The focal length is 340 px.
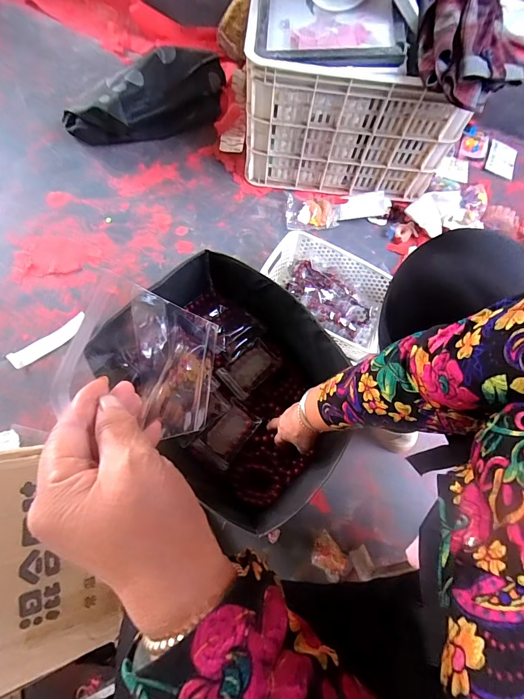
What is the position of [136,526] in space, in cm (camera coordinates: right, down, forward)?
(-5.4, 7.6, 14.8)

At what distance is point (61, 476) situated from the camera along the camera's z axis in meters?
0.16

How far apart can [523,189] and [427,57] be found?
0.61 meters

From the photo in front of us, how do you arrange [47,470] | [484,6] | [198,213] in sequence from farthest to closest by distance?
[198,213]
[484,6]
[47,470]

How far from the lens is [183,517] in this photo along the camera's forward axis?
16.0cm

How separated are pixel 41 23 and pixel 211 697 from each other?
1825 mm

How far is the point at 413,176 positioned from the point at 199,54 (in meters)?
0.71

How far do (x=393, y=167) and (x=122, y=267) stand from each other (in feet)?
2.35

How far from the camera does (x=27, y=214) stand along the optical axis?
2.870 feet

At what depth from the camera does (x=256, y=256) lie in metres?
0.86

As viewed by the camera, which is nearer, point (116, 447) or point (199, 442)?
point (116, 447)

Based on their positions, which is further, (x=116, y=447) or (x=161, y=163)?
(x=161, y=163)

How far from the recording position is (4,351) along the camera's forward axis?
2.414 ft

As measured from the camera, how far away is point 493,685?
0.16 meters

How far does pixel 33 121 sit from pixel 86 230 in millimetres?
426

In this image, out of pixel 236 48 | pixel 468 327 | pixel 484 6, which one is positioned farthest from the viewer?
pixel 236 48

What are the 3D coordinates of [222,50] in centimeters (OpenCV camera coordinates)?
(-13.0, -98.1, 112.2)

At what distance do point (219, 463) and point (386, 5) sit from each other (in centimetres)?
95.6

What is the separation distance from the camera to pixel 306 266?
0.78 m

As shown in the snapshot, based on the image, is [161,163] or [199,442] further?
[161,163]

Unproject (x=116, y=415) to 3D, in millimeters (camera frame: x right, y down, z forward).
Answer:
(-81, 36, 190)

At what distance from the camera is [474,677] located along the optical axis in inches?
6.60

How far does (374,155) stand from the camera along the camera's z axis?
2.747ft
